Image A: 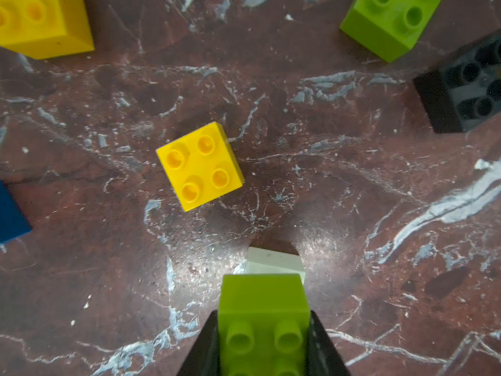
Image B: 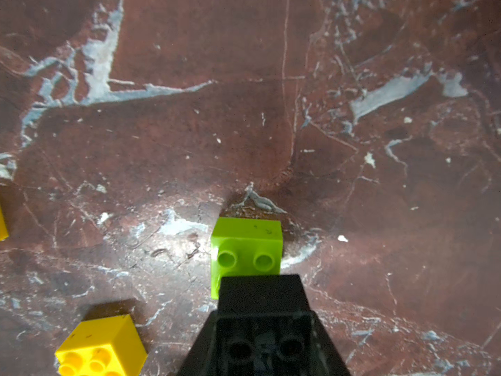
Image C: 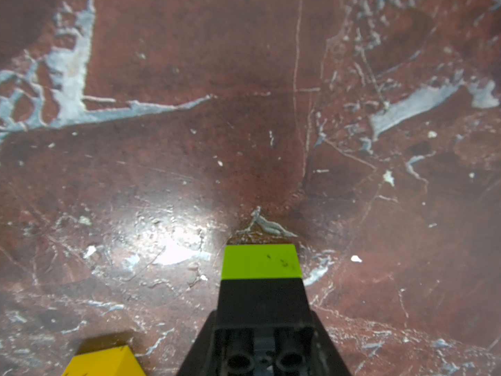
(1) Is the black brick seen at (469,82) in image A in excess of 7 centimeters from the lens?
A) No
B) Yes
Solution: B)
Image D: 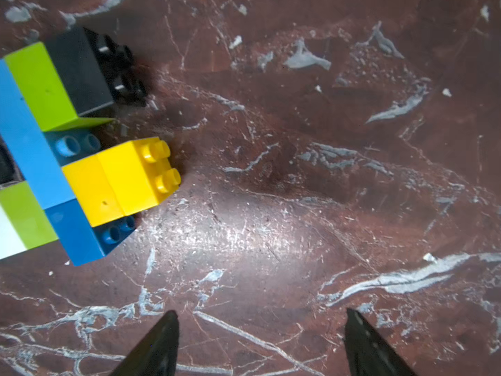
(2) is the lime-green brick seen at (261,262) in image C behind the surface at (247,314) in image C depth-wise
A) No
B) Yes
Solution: B)
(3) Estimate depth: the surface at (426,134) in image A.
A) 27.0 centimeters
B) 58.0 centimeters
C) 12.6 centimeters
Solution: C)
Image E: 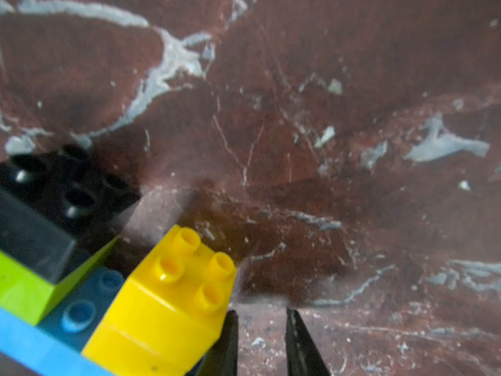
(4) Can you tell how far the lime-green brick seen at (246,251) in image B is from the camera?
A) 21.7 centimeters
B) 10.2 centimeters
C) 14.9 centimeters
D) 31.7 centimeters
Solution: B)
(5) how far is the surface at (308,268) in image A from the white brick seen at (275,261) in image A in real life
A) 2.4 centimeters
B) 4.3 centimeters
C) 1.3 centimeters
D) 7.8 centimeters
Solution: A)
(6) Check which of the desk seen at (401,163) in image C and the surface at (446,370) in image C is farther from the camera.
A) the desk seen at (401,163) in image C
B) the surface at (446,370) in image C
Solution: B)
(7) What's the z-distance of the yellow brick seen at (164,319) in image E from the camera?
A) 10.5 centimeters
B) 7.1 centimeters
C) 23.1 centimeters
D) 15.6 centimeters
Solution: B)
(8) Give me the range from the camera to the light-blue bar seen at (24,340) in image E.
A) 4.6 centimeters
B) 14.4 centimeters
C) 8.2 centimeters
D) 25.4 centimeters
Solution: C)
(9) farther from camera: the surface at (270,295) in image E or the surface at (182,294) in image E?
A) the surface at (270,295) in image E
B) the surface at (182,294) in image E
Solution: A)
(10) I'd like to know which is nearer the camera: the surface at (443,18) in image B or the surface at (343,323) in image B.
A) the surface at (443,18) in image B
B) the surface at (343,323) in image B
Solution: A)
